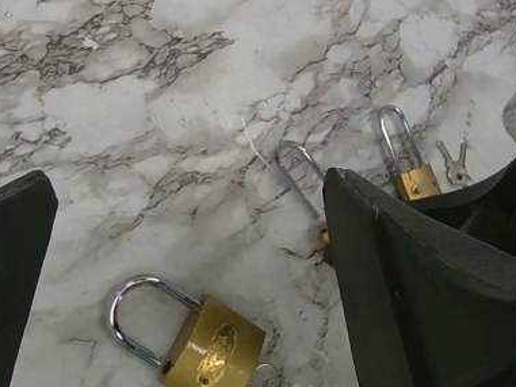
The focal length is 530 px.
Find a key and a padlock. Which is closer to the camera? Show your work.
Key: at (457, 172), depth ≈ 38.6 cm
Padlock: at (213, 357), depth ≈ 26.2 cm
Compare the depths: 26.2 < 38.6
Closer: padlock
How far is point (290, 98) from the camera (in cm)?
34.6
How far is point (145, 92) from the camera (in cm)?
30.7
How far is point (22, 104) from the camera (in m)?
0.277
